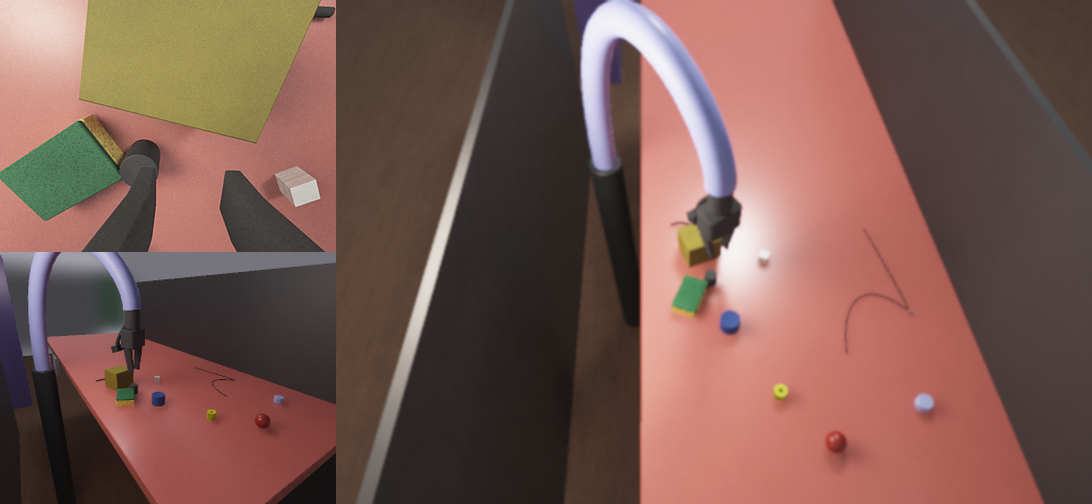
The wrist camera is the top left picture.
Prompt: Which has the larger depth value, the point at (324,128) or the cylinder at (139,159)?
Response: The point at (324,128).

Prompt: depth from camera for the point at (156,135)
A rough figure will do.
Response: About 150 millimetres.

Prompt: Where along the depth axis is the block at (297,186), counting from the camera? A rough figure will do.
Response: About 140 millimetres.

Prompt: From the camera's viewpoint, is the box at (193,59) closer in than the point at (213,165)?
Response: Yes.

